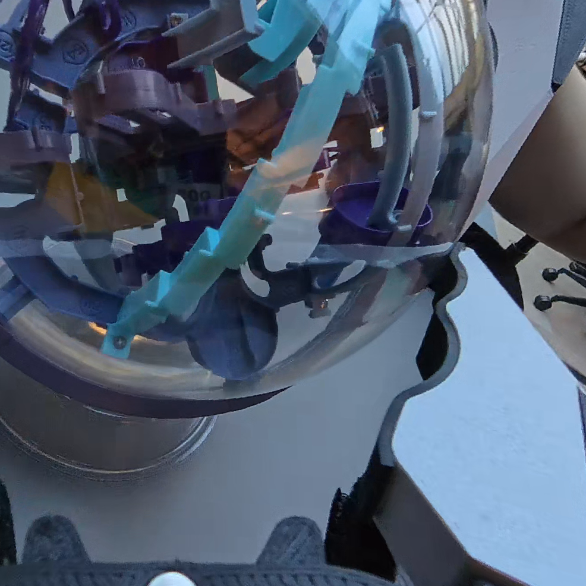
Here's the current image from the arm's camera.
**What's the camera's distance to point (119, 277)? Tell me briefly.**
It's 9.7 cm away.

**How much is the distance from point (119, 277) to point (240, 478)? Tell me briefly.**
About 12.7 cm.

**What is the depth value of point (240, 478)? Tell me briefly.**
I'd estimate 19.7 cm.

